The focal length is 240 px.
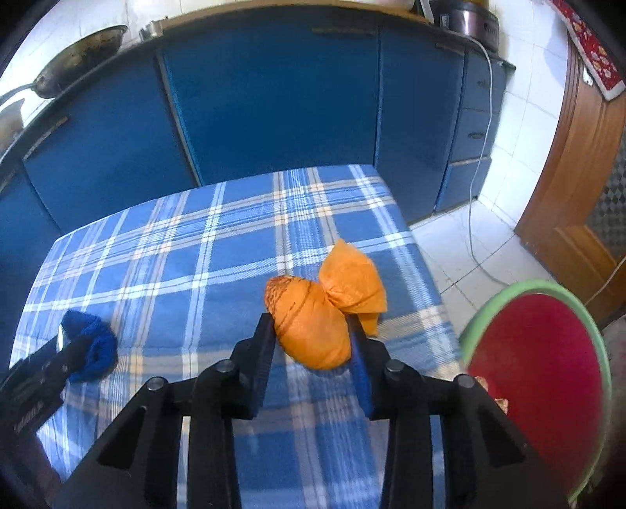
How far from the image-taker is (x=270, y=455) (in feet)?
0.304

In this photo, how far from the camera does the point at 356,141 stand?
56.2 cm

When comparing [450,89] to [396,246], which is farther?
[450,89]

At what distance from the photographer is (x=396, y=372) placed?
73 millimetres

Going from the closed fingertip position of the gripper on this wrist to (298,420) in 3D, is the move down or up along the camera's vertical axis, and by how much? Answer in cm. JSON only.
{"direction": "down", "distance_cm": 4.8}

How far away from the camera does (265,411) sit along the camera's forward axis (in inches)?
4.29

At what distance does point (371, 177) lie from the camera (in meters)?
0.237

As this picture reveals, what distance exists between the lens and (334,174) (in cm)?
24.7

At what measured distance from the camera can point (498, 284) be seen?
2.428 ft

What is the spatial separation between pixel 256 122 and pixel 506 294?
0.498 meters

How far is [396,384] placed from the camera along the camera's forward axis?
0.224 ft

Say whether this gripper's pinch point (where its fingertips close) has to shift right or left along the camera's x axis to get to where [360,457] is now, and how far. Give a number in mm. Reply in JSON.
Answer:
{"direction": "right", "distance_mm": 24}

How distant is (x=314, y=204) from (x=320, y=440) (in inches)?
7.32

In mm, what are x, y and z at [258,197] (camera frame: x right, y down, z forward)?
(-52, -61, 232)

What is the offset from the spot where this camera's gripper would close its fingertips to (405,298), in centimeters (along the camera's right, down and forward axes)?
(6.0, -1.1, 1.7)

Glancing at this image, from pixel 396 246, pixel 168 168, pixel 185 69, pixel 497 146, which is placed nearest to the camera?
pixel 396 246

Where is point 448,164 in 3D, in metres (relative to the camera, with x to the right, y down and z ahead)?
(0.544, -0.373, 0.784)

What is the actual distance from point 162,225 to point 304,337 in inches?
8.16

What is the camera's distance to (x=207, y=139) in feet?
1.331

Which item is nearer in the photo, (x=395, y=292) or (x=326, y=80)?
(x=395, y=292)

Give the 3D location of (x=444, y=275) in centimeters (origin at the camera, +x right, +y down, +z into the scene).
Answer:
(50.4, 6.5, 80.2)

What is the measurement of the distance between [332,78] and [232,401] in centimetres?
56.3

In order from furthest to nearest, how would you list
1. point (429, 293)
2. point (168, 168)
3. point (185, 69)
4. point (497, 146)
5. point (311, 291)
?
point (497, 146)
point (168, 168)
point (185, 69)
point (429, 293)
point (311, 291)

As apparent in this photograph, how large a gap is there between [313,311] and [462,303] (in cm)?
82.4

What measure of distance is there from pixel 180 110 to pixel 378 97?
1.510ft

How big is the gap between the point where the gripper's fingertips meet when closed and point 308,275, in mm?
44
